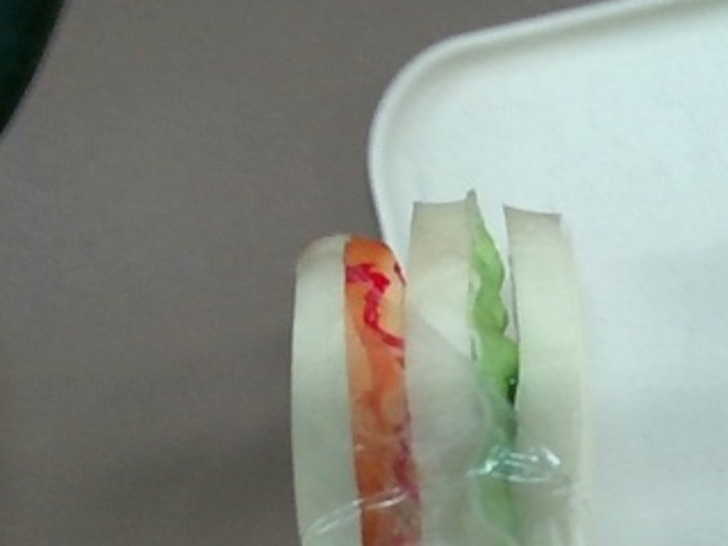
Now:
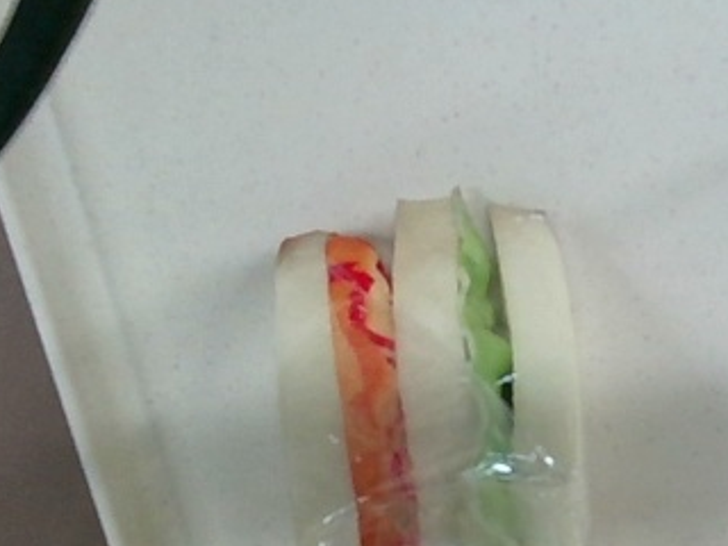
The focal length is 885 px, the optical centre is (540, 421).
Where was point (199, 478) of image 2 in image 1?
hidden
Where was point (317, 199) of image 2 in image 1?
[617, 316]
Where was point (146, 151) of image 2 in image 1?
hidden
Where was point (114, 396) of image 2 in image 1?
hidden
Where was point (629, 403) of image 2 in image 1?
out of view
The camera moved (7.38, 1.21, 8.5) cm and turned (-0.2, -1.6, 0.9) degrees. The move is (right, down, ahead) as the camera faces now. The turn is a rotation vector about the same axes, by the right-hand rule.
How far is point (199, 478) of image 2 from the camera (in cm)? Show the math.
In image 1: hidden, so can't triangulate
Depth by eye ≈ 19.1 cm
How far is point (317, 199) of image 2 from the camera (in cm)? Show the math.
In image 1: (617, 316)
Lens distortion: small
Corrected for the turn = (617, 316) rotated by (0.2, 1.6, -0.9) degrees = (640, 311)
Parallax in x = 640 - 317 = 323 px
Pixels from centre = 640 - 540 = 100 px
Depth = (focal length · move right - pixels from centre · move ahead) / parallax = (885 · 7.38 - 100 · 8.5) / 323 = (6531.3 - 850) / 323 = 5681.3 / 323 = 17.6 cm
